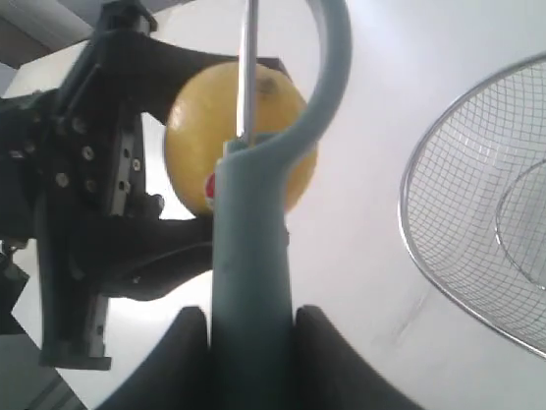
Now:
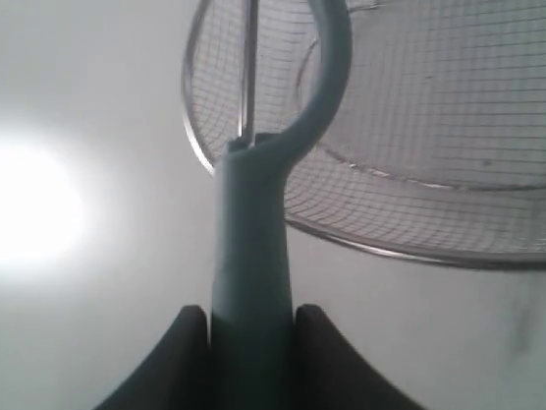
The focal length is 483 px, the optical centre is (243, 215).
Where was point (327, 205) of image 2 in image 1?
[518, 318]
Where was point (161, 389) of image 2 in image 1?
on the gripper
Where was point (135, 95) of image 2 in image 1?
[333, 178]
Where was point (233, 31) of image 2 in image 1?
[451, 152]
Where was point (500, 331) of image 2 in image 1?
out of view
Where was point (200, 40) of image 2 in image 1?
[423, 155]
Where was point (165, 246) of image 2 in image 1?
[339, 312]
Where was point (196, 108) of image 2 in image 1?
[409, 208]
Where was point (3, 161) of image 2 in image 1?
hidden
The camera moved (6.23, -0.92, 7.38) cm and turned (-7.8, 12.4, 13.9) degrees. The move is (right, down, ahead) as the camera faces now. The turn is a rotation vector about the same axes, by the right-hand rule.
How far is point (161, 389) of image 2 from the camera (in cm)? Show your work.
In image 1: it moves with the camera, so can't triangulate
Estimated depth ~ 8.2 cm
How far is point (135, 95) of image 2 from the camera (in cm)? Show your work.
In image 1: (333, 178)
Lens distortion: small
With the camera's turn undone = (333, 178) rotated by (7.8, -12.4, -13.9) degrees = (209, 104)
Shift in x = 209 - 135 = 74 px
Pixels from centre = 209 - 243 = -34 px
Depth = (focal length * move right - pixels from centre * move ahead) / shift = (483 * 6.23 - (-34) * 7.38) / 74 = (3009.09 - (-250.92)) / 74 = 3260.01 / 74 = 44.1 cm
